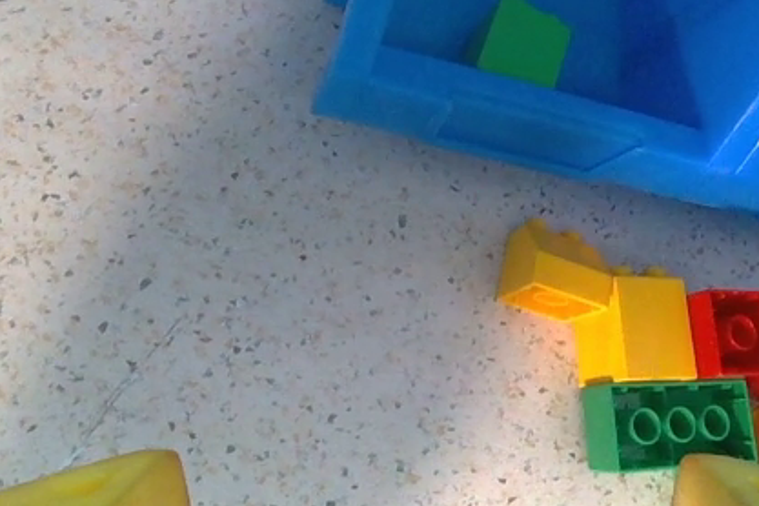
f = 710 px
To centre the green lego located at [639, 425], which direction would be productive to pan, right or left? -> right
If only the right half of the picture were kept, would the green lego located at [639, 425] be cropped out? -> no
